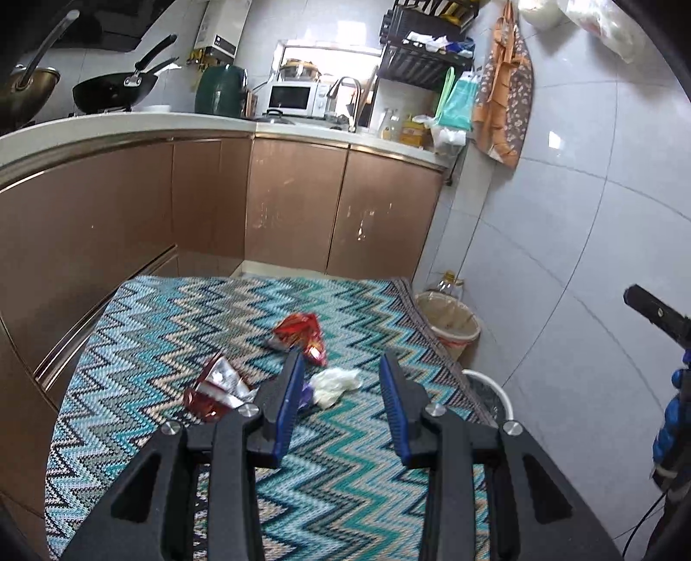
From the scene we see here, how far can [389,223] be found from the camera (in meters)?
1.231

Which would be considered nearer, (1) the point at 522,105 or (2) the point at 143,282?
(2) the point at 143,282

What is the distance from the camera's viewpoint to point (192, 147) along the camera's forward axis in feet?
2.020

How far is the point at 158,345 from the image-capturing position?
1.021ft

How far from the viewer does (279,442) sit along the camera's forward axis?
69mm

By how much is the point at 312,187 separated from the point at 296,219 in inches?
7.21

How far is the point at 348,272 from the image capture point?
138.3 centimetres

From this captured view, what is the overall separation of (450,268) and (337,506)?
111.3 cm

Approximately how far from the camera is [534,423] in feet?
1.620

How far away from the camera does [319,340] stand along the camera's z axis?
1.225 feet

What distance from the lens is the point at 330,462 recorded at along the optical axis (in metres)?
0.237

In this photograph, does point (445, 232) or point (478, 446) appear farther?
point (445, 232)

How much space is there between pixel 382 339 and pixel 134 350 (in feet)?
1.285

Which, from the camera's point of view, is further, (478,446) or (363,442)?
(363,442)

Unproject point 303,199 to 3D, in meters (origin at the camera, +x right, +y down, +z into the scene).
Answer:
(-0.181, -0.429, 1.190)

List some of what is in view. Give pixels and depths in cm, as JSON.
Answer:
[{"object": "zigzag-patterned rug", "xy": [346, 453], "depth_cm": 25.0}, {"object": "red-and-silver wrapper", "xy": [216, 386], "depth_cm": 25.4}, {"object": "crumpled white tissue", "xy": [335, 384], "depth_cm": 30.9}, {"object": "red wrapper", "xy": [302, 330], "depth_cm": 33.2}]

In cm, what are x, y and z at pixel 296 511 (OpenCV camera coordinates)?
(-4.4, 20.9, 18.2)

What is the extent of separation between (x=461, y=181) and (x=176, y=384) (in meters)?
1.113
